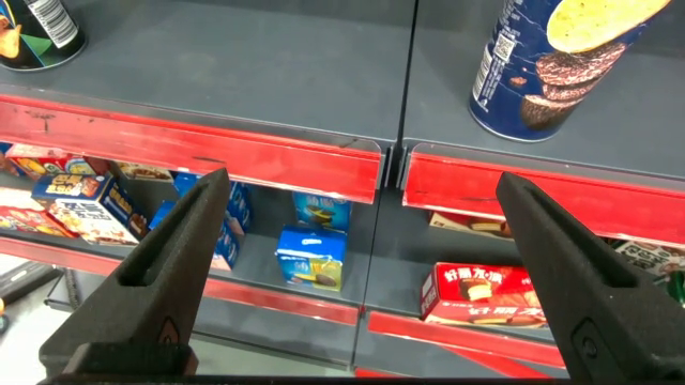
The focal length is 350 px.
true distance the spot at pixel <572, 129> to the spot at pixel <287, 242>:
36 cm
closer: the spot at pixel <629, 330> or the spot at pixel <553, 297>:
The spot at pixel <629, 330>
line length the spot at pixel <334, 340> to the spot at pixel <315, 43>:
70 cm
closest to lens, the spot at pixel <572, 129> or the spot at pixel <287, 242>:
The spot at pixel <572, 129>
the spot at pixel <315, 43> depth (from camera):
29 cm
